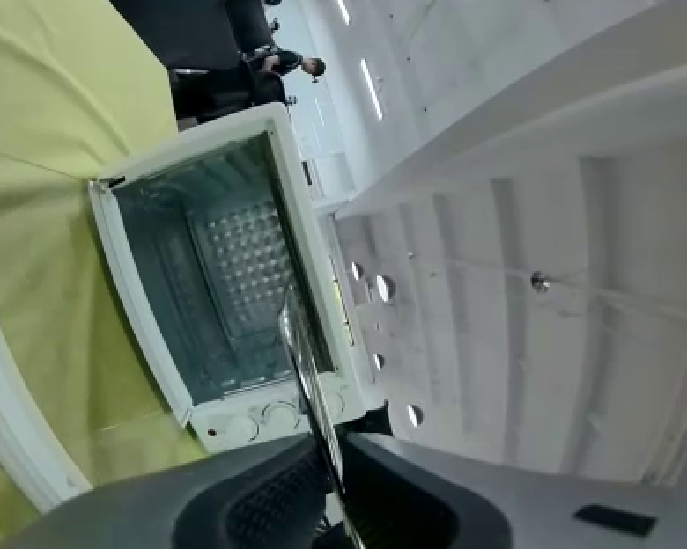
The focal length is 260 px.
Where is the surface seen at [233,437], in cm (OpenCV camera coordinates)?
(-15.2, 22.5, 31.3)

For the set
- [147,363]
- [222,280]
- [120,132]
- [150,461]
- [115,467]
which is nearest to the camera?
[115,467]

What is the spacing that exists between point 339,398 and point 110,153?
49.5 centimetres

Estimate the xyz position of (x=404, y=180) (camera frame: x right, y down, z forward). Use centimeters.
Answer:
(63.8, -99.5, 274.7)

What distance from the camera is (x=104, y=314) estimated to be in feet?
0.795

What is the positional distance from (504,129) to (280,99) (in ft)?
3.828

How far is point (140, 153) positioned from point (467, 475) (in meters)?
0.394

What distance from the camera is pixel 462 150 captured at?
5.452 feet

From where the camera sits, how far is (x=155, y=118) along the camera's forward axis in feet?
1.602

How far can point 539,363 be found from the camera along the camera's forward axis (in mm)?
3023

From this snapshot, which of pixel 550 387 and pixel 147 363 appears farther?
pixel 550 387

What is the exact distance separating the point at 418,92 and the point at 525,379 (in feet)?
15.098

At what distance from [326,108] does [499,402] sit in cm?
623.9

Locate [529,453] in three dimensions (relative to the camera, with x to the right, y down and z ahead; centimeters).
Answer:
(306.2, 279.7, 329.3)

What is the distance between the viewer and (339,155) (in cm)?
521.0

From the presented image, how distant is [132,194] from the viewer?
0.976 feet

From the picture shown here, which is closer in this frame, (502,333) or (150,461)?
(150,461)

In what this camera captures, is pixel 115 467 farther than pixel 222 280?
No

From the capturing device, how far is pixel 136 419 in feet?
0.771

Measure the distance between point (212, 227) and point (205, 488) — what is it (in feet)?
1.755

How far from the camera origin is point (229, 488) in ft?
0.181

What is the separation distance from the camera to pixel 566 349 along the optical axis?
2559 mm

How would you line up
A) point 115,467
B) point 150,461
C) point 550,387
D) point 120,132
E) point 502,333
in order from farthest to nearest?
point 502,333
point 550,387
point 120,132
point 150,461
point 115,467
